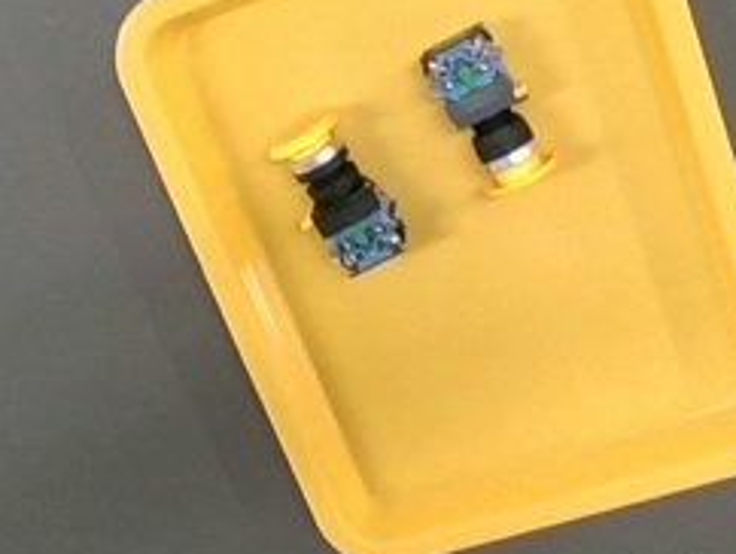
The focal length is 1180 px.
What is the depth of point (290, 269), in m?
0.626
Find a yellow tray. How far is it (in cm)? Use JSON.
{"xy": [570, 351], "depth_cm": 62.2}
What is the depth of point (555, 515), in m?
0.629
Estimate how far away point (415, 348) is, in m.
0.632
